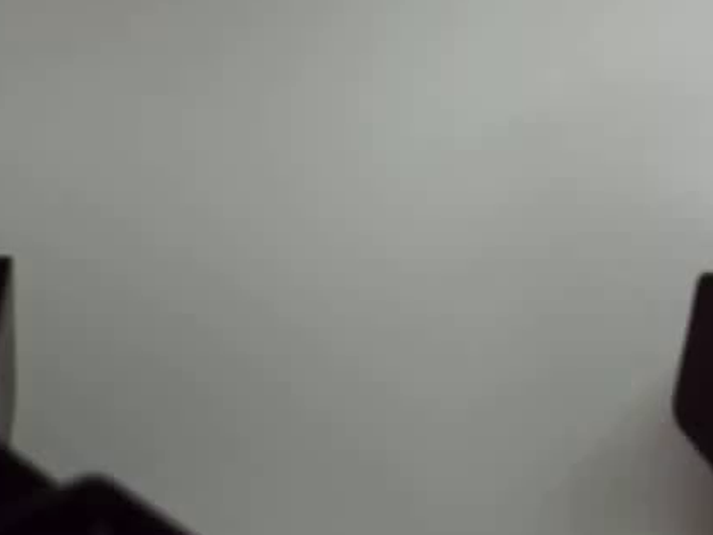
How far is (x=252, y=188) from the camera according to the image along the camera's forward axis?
2.192 feet

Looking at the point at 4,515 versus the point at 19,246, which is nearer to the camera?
the point at 4,515

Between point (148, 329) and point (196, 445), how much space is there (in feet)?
0.290

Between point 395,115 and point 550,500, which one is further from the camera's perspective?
point 550,500

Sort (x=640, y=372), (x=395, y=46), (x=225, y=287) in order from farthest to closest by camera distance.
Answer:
(x=640, y=372) > (x=225, y=287) > (x=395, y=46)

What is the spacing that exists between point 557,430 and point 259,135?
0.266 meters

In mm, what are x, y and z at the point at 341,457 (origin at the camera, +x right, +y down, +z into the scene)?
(-12, 113, 773)

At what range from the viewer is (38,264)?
26.54 inches

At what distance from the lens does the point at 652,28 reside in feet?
2.147

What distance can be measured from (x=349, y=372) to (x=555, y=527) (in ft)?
0.589

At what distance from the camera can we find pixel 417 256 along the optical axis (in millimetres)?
706

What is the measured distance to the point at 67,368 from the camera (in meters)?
0.712

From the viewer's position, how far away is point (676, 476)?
0.814 m

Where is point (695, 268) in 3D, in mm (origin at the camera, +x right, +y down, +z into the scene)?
(181, -1, 735)

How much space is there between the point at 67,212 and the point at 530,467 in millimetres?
325

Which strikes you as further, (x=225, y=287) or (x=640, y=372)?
(x=640, y=372)

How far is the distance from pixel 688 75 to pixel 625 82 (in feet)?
0.102

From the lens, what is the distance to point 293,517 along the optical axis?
793 millimetres

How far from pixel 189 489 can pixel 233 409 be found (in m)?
0.066

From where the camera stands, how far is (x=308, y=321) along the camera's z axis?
718 millimetres

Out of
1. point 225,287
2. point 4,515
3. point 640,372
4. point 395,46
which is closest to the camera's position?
point 4,515

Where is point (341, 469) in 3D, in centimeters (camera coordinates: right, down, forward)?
(-1.2, 12.1, 77.8)

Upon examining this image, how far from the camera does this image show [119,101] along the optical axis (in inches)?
24.83
